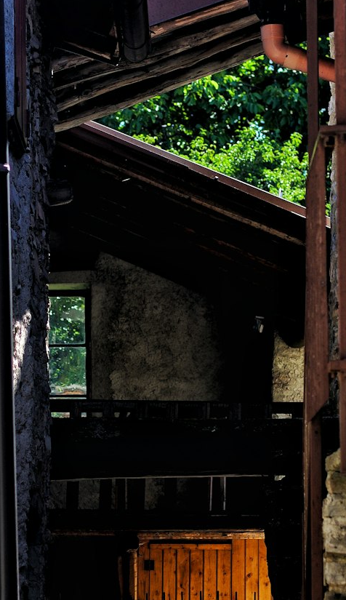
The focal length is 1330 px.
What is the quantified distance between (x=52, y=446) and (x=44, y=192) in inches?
67.2

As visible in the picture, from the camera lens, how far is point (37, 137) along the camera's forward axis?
8.10m

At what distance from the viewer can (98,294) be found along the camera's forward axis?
13.1m

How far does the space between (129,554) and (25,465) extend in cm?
512

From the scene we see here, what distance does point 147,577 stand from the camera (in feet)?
41.4

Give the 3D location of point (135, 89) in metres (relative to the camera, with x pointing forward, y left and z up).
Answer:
(10.28, 0.29, 1.62)

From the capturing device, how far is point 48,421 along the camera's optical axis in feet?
27.6

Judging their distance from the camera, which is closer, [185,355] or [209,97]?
[185,355]

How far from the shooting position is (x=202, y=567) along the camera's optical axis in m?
12.5

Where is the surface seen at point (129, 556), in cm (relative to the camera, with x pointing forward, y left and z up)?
(1199, 40, -233)

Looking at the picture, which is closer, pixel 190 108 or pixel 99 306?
pixel 99 306

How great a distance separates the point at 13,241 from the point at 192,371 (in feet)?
20.8

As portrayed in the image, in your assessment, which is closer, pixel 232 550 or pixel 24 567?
pixel 24 567

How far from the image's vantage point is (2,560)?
546 cm

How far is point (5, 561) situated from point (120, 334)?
756 cm

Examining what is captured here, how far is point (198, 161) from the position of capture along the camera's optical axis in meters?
18.2

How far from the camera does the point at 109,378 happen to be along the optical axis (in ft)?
42.7

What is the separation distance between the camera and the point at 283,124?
19.1 metres

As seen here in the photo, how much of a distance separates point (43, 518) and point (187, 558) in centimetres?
500

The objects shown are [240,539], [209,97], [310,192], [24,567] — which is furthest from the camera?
[209,97]

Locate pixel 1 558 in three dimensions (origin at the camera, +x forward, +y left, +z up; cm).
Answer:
(546, 71, -107)

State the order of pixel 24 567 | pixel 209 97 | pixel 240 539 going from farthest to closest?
pixel 209 97 > pixel 240 539 > pixel 24 567

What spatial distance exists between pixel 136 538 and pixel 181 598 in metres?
1.13
